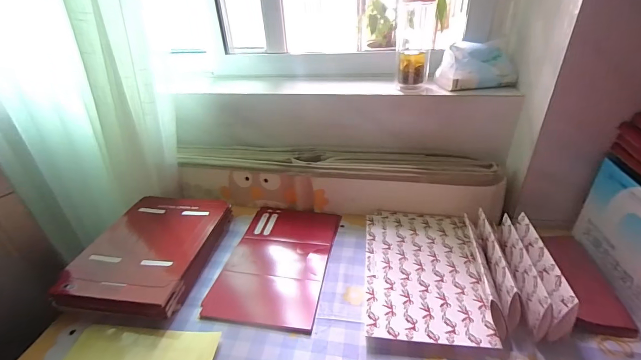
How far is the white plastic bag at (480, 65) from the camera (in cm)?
64.5
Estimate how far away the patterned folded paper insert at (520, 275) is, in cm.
49.0
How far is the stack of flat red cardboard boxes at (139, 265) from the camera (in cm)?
61.0
